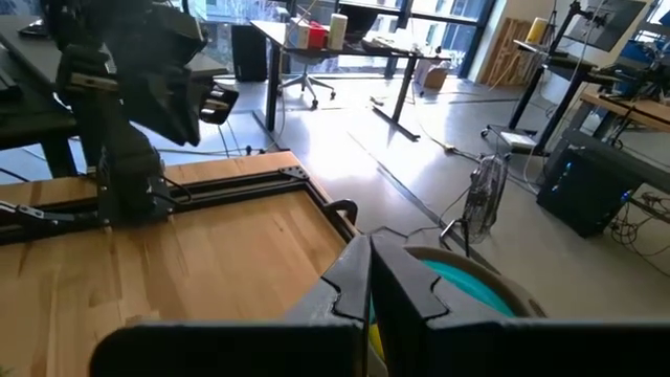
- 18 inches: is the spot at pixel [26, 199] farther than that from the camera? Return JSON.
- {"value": true}
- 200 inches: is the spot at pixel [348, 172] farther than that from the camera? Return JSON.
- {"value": false}
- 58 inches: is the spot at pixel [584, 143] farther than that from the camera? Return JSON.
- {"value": true}
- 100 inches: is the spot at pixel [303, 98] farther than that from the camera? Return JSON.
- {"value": true}
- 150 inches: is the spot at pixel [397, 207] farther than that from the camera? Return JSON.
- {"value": false}
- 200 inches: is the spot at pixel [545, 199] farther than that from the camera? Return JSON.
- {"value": false}
